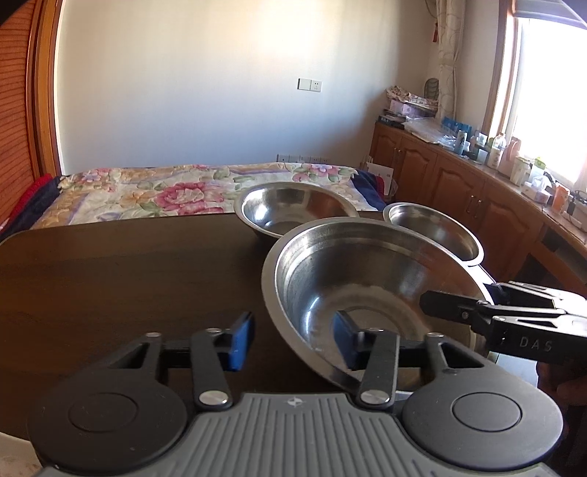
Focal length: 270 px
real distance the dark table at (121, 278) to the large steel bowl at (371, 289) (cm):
22
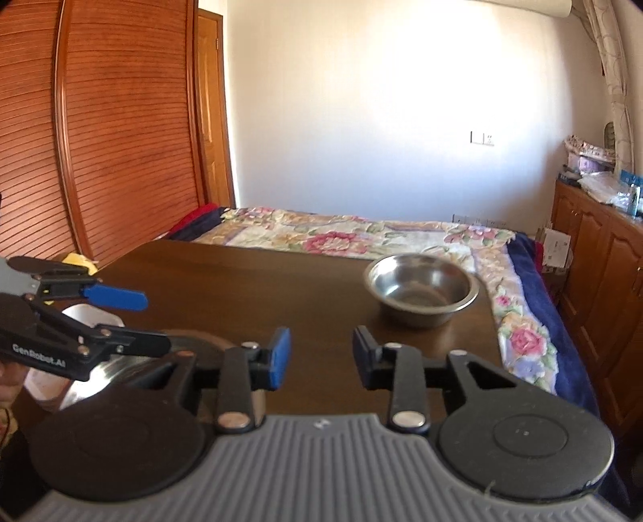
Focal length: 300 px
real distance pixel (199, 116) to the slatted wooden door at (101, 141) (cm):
52
